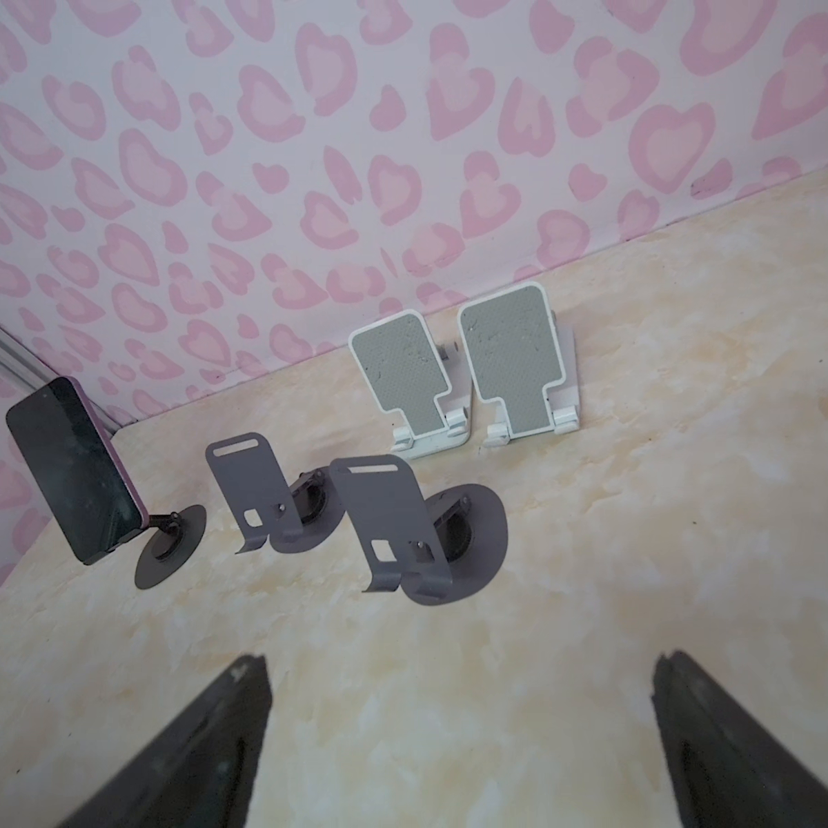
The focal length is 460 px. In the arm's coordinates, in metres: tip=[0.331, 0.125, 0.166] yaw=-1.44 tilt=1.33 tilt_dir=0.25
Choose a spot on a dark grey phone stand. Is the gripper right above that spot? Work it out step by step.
Dark grey phone stand: at (421, 539)
Going straight down, the gripper lands at: (621, 822)
Gap right in the picture ≈ -0.068 m
Gap up in the picture ≈ 0.113 m
Picture right, in the arm's axes = (cos(yaw), sin(yaw)) = (cos(-1.44), sin(-1.44)) = (0.130, -0.991)
Picture up, in the arm's axes = (-sin(yaw), cos(yaw)) = (0.991, 0.130)
Move = gap right × picture right + gap up × picture up = -0.068 × (0.130, -0.991) + 0.113 × (0.991, 0.130) = (0.103, 0.082) m
New position = tip + move = (0.331, 0.125) + (0.103, 0.082) = (0.434, 0.207) m
Distance to move = √(0.103² + 0.082²) = 0.132 m
Lined up (within 0.02 m)? 0.132 ≥ 0.02, so no
